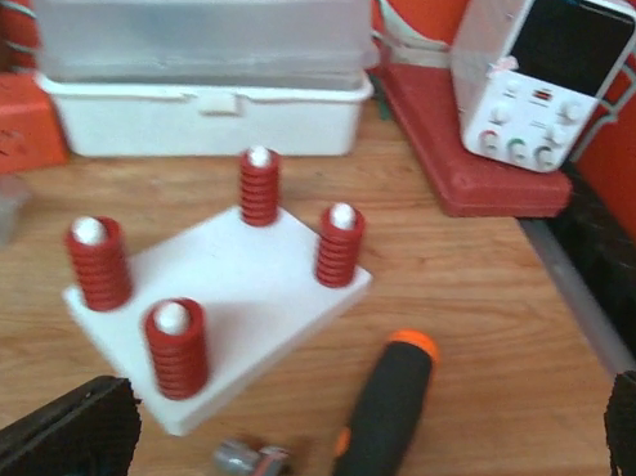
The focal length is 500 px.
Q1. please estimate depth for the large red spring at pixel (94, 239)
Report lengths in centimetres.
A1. approximately 26.7 centimetres

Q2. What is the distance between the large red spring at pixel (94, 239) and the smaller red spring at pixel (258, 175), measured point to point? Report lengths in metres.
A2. approximately 0.114 metres

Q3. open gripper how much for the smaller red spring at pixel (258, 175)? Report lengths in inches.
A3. approximately 1.0 inches

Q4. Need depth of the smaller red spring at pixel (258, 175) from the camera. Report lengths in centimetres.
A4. approximately 34.5 centimetres

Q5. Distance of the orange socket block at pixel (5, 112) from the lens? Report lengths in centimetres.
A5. approximately 36.8 centimetres

